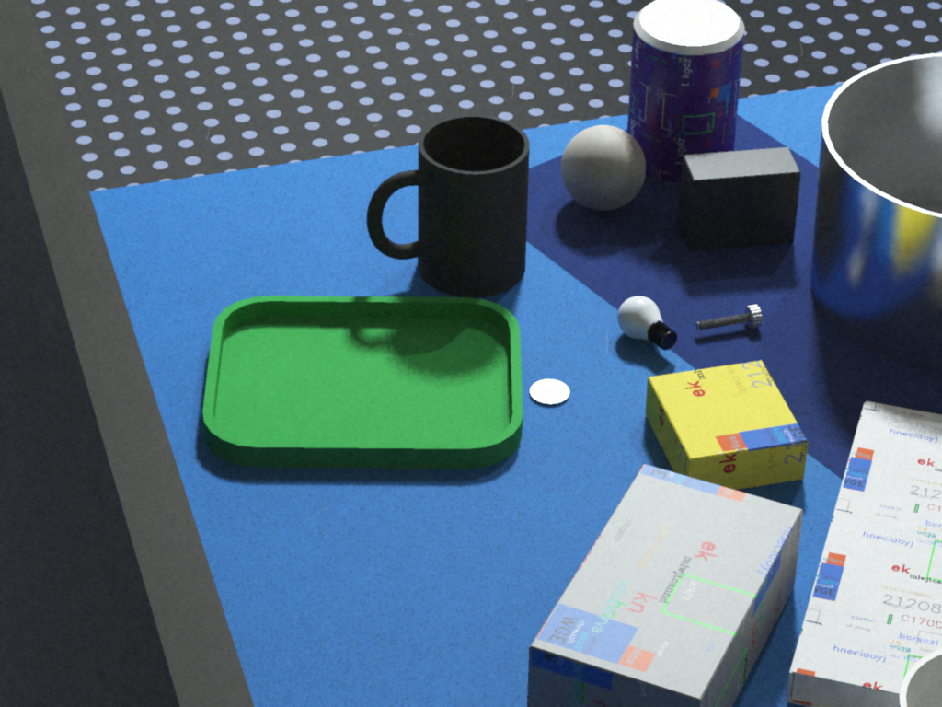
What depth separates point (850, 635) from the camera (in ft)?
4.751

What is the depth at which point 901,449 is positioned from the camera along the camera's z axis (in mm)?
1576

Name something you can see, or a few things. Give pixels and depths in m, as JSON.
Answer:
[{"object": "bolt", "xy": [749, 318], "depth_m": 1.702}, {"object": "can", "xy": [683, 83], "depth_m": 1.784}]

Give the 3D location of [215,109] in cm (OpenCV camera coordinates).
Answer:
(-30.4, -29.1, 321.7)

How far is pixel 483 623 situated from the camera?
148.5 cm

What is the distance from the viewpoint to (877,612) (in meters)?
1.463

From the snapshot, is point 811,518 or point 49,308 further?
point 811,518

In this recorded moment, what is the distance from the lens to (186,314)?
5.612 ft

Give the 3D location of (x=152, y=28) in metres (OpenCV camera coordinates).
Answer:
(-0.397, -0.405, 3.367)

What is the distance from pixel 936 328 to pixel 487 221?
0.938 feet

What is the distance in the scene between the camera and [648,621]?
55.22 inches

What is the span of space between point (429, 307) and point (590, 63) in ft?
5.432

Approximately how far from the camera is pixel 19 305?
3.584ft

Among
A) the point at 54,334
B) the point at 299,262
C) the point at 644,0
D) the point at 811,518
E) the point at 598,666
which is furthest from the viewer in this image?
the point at 644,0

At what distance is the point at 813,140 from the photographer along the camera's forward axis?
1.886 m

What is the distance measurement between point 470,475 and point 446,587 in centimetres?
10.0

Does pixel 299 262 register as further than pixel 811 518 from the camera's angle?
Yes

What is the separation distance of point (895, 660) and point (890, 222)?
31.2 centimetres
